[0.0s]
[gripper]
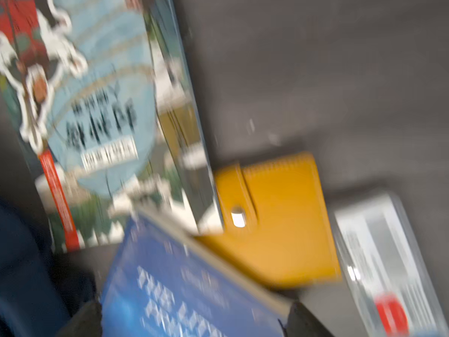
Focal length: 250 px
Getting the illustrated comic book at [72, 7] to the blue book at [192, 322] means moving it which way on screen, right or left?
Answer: Right
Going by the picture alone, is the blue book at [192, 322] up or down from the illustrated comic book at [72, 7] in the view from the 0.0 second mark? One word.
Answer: Down
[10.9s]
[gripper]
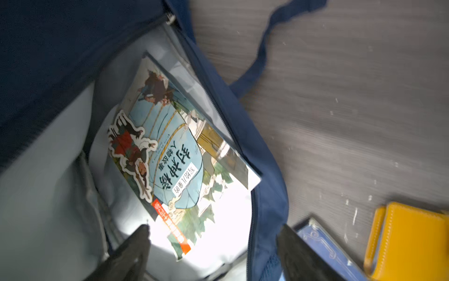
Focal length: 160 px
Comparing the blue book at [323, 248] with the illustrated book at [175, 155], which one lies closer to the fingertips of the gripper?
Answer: The illustrated book
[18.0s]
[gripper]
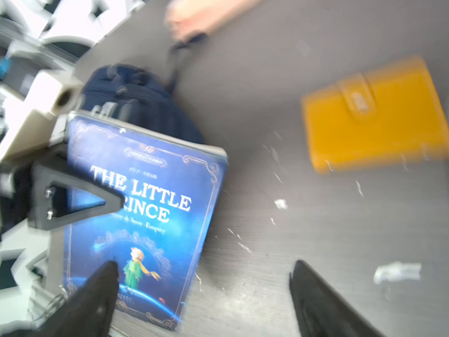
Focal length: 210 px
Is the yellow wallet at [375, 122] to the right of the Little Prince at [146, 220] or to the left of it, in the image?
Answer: Right
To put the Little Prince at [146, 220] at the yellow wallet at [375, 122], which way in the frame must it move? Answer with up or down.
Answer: Up
